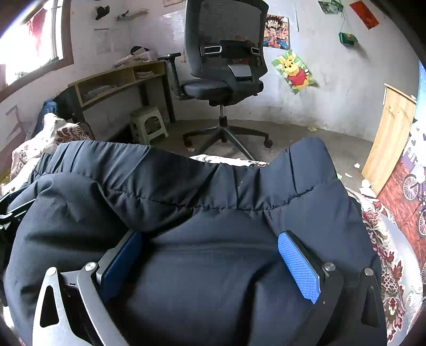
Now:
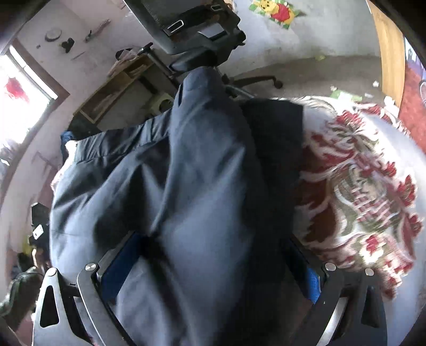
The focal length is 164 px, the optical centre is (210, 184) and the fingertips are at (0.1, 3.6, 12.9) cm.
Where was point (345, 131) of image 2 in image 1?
[369, 227]
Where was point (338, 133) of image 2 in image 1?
[368, 228]
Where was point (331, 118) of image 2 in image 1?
[362, 212]
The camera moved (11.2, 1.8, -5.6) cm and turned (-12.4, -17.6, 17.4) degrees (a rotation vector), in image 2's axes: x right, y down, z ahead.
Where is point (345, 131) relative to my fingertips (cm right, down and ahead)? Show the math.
In image 1: (369, 227)
Lens distortion: too large to triangulate
Estimated depth ≈ 11.8 cm
Right of the camera ≈ 13.9 cm
Down from the camera ≈ -5.5 cm
From the fingertips = (right, down, depth) - fingertips = (13.9, -5.5, 11.8) - (0.1, 3.6, 12.9) = (13.8, -9.1, -1.1) cm
Is that point where the fingertips would close? no
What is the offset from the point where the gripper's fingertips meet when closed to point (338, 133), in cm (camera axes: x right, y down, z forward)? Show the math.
In image 1: (368, 228)
Lens distortion: too large to triangulate
Estimated depth ≈ 11.8 cm
Right of the camera ≈ 12.7 cm
Down from the camera ≈ -5.1 cm
From the fingertips = (right, down, depth) - fingertips = (12.7, -5.1, 11.8) - (0.1, 3.6, 12.9) = (12.6, -8.7, -1.1) cm
Is that point where the fingertips would close? no
